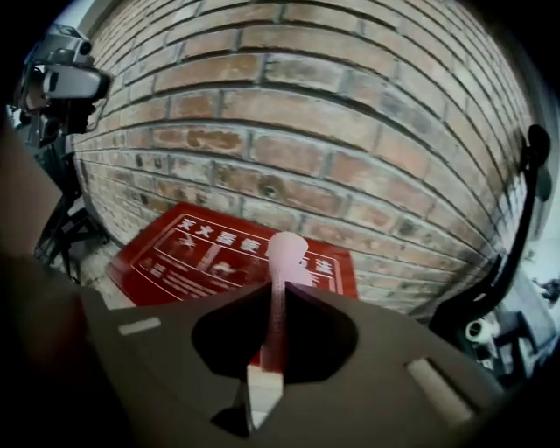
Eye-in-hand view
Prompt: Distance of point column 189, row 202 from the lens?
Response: Depth: 0.262 metres.

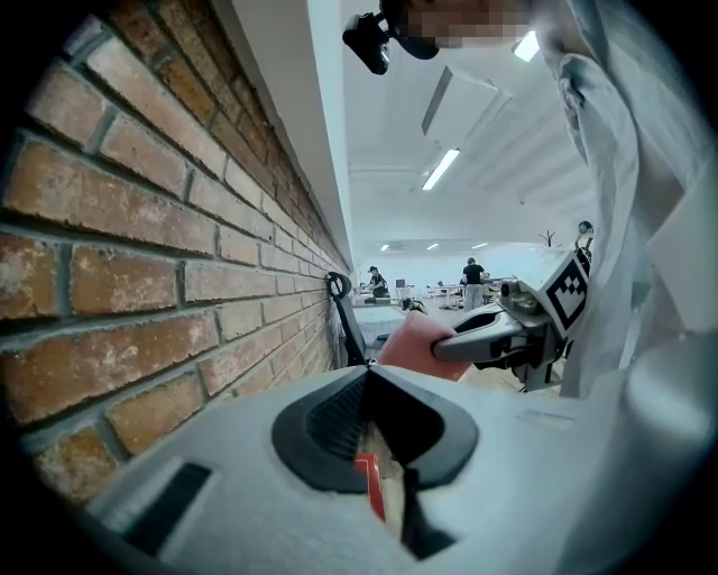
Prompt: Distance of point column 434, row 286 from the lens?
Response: Depth: 5.525 metres.

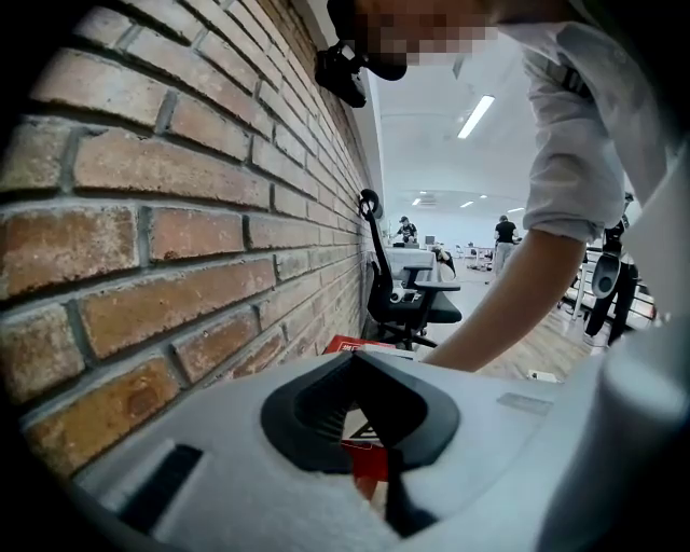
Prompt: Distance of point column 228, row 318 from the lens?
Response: Depth: 0.166 metres.

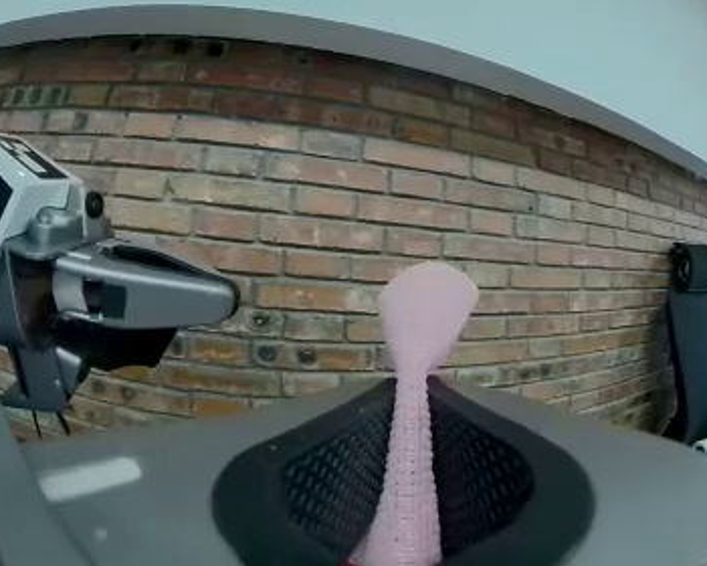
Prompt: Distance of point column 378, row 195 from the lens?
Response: Depth: 0.591 metres.

